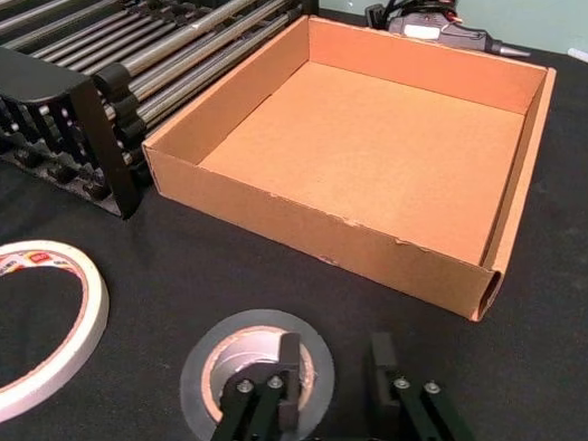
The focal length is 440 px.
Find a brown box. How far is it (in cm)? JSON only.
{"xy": [330, 236], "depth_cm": 22.2}
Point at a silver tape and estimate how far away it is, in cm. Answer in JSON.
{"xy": [197, 381], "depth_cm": 18.3}
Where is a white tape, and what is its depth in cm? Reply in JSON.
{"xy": [26, 326], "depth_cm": 21.2}
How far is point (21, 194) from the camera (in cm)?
27.7
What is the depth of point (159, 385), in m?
0.191
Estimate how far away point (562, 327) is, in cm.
21.0
